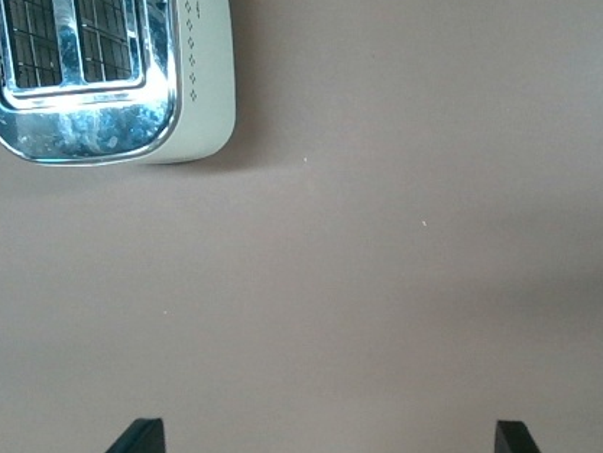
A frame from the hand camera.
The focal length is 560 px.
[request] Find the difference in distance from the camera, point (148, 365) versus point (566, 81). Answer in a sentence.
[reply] It's 0.101 meters deeper.
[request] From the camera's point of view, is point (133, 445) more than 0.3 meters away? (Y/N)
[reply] N.
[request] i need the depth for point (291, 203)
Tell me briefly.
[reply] Maybe 0.589 meters.
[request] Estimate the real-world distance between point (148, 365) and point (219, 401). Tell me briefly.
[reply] Roughly 0.088 meters in a straight line.
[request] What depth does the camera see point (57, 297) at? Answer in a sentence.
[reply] It's 0.641 meters away.
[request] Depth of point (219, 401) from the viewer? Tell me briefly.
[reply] Close to 0.628 meters.
